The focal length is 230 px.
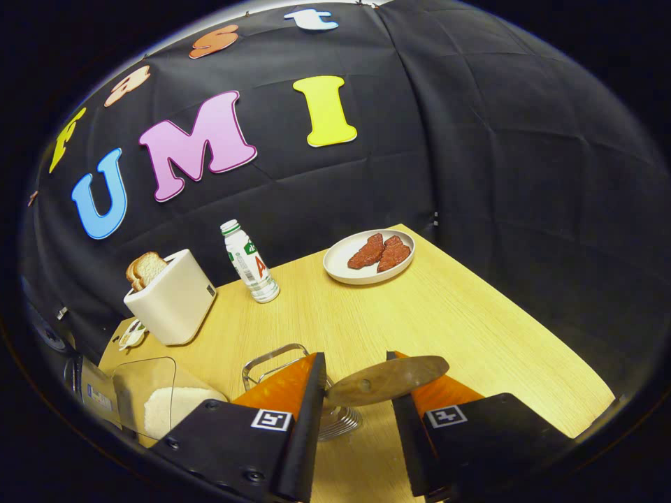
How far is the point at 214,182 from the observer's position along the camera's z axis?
581 mm

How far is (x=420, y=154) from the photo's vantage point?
714mm

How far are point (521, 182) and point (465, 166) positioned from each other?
20.6 cm

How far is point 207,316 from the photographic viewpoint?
0.474 metres

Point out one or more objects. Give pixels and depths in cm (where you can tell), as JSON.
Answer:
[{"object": "wooden spoon", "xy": [387, 381]}, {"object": "wooden table", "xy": [463, 329], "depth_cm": 24.3}, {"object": "small bottle", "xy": [249, 262], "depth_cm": 42.8}, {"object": "white toaster", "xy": [172, 297], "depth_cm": 37.6}, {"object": "wire chopstick holder", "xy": [282, 360]}]

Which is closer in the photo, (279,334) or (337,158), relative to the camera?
(279,334)

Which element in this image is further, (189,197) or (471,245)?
(471,245)

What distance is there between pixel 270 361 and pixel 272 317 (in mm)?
121

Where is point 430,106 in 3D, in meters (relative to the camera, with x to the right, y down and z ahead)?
(0.325, -0.596, 0.584)

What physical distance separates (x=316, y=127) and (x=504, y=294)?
3.057ft

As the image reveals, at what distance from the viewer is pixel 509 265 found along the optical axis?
601 mm

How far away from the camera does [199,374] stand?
29.1 cm

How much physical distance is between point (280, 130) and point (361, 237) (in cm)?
44.9

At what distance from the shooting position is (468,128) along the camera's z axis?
1.722 feet

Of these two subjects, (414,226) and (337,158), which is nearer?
(337,158)

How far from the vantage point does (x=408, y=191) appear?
0.757 metres

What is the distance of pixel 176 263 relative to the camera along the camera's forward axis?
1.399 ft

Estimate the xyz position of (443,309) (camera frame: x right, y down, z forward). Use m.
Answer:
(0.156, 0.095, 0.290)
